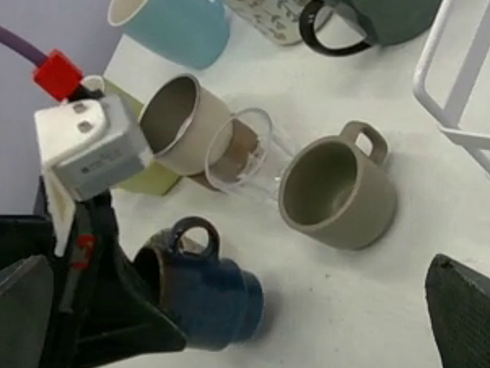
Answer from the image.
Which way could the navy mug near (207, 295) slide in the image and risk hitting the cup, right or left? right
From the camera's view, which side of the cup faces away from the navy mug, right or left, so a sideways reach there won't hit the navy mug? right
Suppose the image is mirrored top-to-bottom; is the cup then positioned higher in it than the navy mug? no
When handing tools across in bottom-to-top image order, which of the cup or the navy mug passes over first? the navy mug
